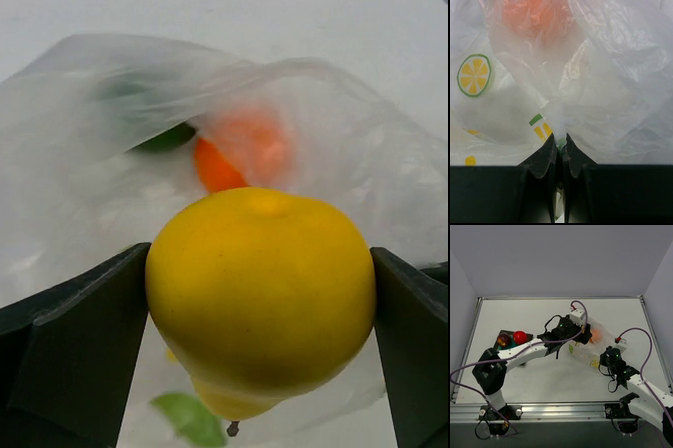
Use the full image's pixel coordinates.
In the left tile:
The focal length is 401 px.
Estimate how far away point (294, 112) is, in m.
0.388
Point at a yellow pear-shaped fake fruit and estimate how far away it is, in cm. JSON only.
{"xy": [261, 296], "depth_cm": 10.5}
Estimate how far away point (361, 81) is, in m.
0.425
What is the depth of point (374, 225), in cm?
37.2
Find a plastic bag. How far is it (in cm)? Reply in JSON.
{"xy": [393, 168], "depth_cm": 39.9}
